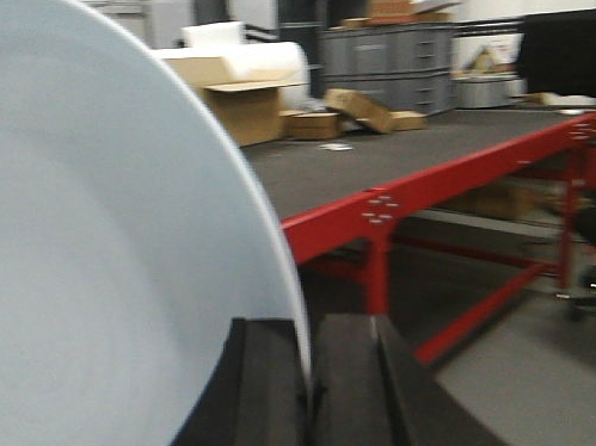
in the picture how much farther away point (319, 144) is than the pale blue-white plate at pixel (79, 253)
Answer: Depth difference is 1.999 m.
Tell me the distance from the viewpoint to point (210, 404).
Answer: Depth: 0.091 m.
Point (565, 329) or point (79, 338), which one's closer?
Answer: The closer one is point (79, 338).
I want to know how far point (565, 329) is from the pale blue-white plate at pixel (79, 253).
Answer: The distance is about 2.366 m.
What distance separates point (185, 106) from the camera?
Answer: 0.131 m from the camera.
